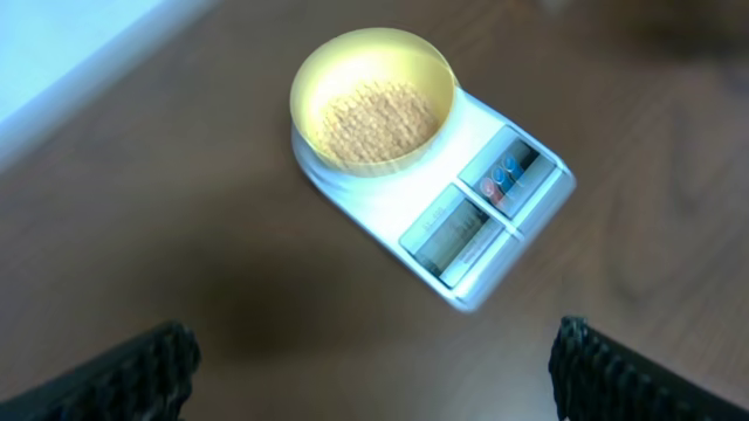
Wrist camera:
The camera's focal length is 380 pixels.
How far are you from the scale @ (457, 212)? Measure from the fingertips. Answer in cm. around 21.2 cm
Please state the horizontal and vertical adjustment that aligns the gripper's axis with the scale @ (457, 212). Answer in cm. right 6.2 cm, down 5.8 cm
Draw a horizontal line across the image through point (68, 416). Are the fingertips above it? yes
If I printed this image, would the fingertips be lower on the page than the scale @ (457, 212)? yes
